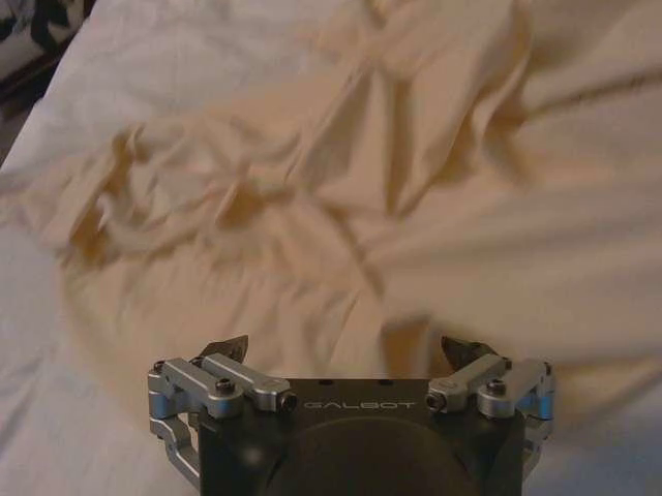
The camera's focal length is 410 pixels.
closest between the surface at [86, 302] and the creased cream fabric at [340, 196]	The creased cream fabric at [340, 196].
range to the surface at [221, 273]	0.327 metres.
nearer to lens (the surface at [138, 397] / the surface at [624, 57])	The surface at [624, 57].
